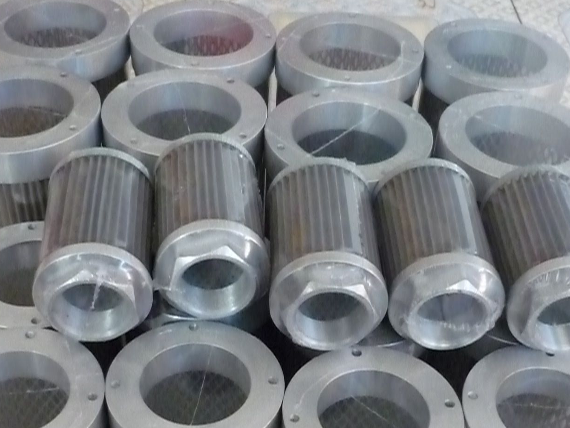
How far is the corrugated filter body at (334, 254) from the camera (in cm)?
57.5
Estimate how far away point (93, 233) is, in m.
0.530
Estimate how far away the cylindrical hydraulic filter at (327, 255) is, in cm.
57.5
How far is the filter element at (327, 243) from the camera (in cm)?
57.5
